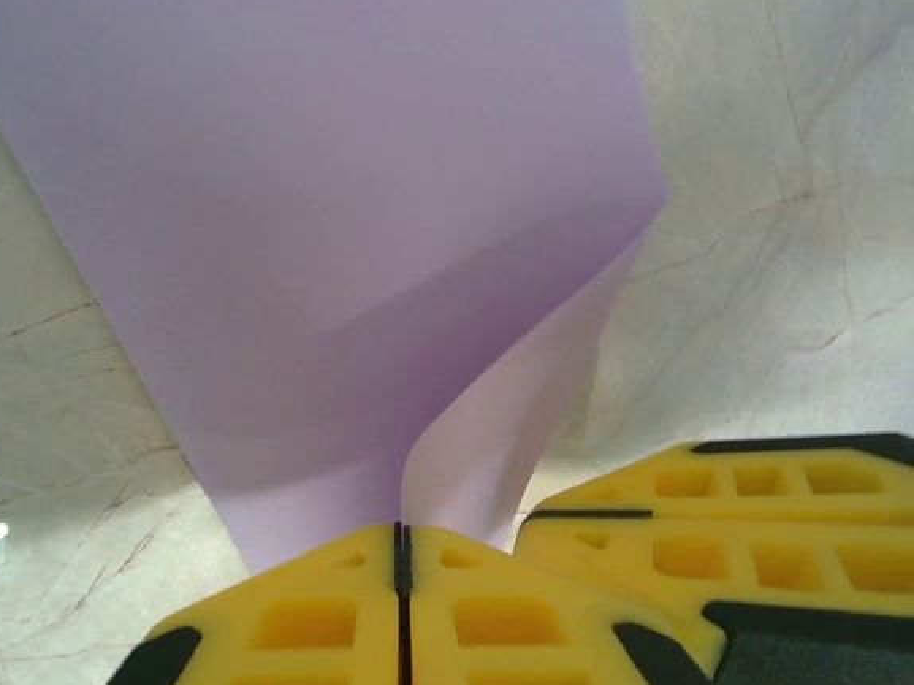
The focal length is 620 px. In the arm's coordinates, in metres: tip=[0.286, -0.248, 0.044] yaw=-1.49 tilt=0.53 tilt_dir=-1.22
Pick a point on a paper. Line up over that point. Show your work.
Paper: at (346, 178)
Spot straight below the gripper: (330, 474)
Offset right in the image ≈ 0.004 m
Offset up in the image ≈ 0.054 m
Image right, in the arm's axes = (cos(yaw), sin(yaw)) = (cos(-1.49), sin(-1.49)) = (0.081, -0.997)
Image up, in the arm's axes = (-sin(yaw), cos(yaw)) = (0.997, 0.081)
Move = offset right × image right + offset up × image up = 0.004 × (0.081, -0.997) + 0.054 × (0.997, 0.081) = (0.054, 0.000) m
Target = tip + move = (0.286, -0.248) + (0.054, 0.000) = (0.340, -0.248) m
Distance to move = √(0.054² + 0.000²) = 0.054 m
Lined up already (within 0.02 m)? 0.054 ≥ 0.02, so no
